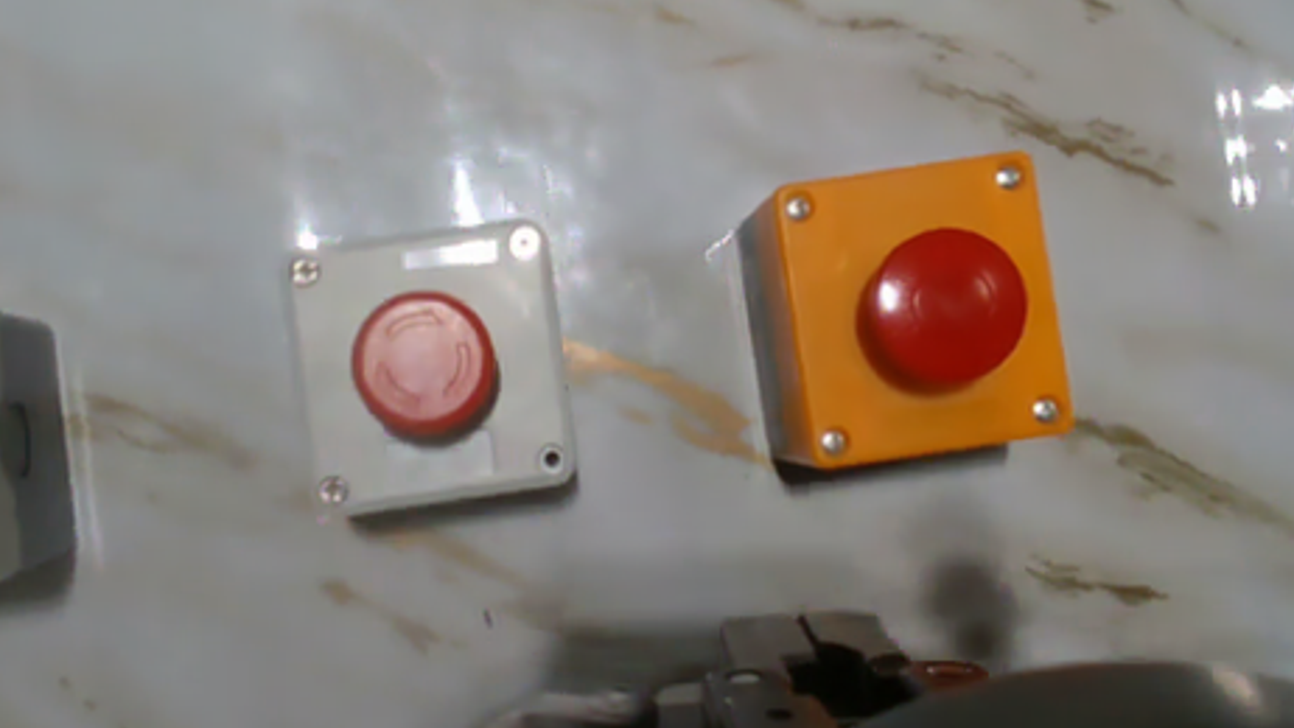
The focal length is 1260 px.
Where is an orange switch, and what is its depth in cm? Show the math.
Location: (917, 312)
Edge pixels: (882, 174), (924, 450)
Size in the image = √((924 − 882)² + (450 − 174)²) = 279 px
Real size ≈ 7.6 cm
Distance = focal length × real size ÷ size in the image = 1260 × 7.6 ÷ 279 = 34.3 cm
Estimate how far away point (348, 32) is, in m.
0.40
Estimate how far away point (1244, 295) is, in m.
0.41
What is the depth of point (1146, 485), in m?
0.41
